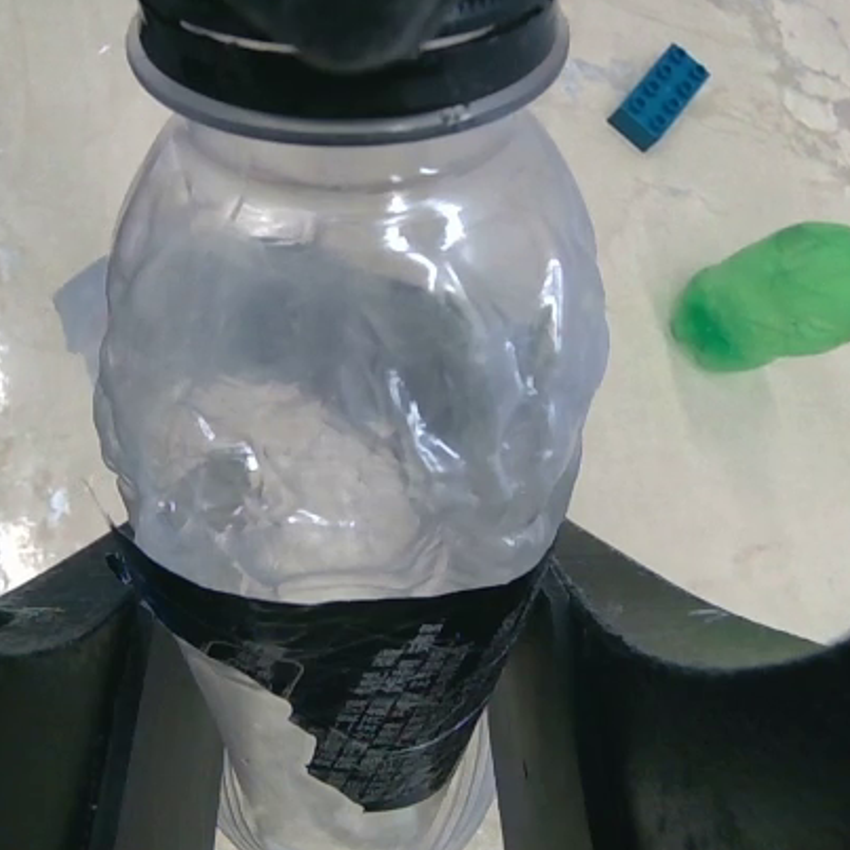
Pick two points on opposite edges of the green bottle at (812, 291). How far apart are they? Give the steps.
True span: about 6.3 cm
Edge pixels: (782, 230), (840, 345)
Span in pixels = sqrt((840 - 782)^2 + (345 - 230)^2) = 129 px
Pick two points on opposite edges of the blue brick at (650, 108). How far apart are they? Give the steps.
True span: about 6.7 cm
Edge pixels: (626, 138), (692, 59)
Span in pixels = sqrt((692 - 626)^2 + (138 - 59)^2) = 103 px
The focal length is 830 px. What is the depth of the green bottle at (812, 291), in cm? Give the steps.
Distance from the camera = focal length * true span / span in pixels = 830 * 6.3 / 129 = 40.5 cm
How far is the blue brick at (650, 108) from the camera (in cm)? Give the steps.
Distance from the camera = focal length * true span / span in pixels = 830 * 6.7 / 103 = 54.0 cm
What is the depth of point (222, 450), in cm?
6.6
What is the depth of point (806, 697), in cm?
4.3
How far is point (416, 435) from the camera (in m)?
0.064
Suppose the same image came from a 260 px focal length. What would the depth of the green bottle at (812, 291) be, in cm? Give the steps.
Distance from the camera = focal length * true span / span in pixels = 260 * 6.3 / 129 = 12.7 cm
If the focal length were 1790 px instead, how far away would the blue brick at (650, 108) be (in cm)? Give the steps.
Distance from the camera = focal length * true span / span in pixels = 1790 * 6.7 / 103 = 116.4 cm
